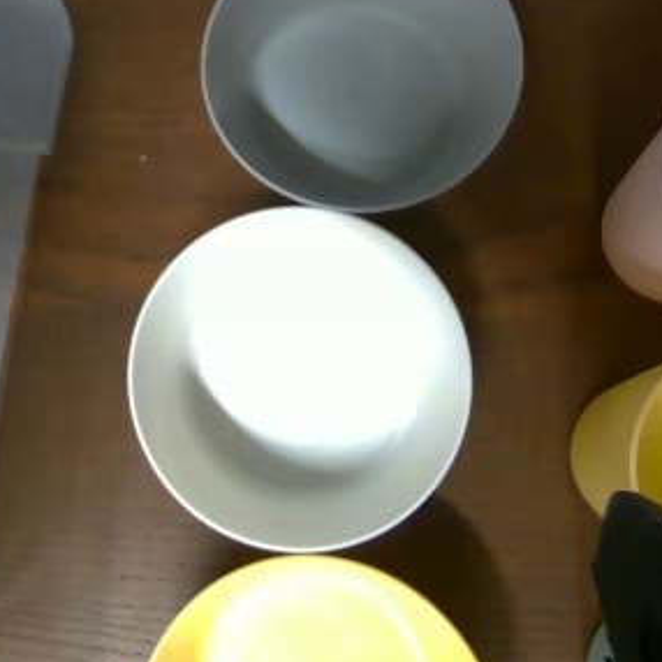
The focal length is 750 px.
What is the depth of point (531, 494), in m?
0.289
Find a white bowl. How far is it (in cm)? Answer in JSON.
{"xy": [302, 366], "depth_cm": 30.4}
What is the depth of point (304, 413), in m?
0.301
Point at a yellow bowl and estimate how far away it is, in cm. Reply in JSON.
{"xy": [306, 623], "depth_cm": 28.6}
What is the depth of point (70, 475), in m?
0.310
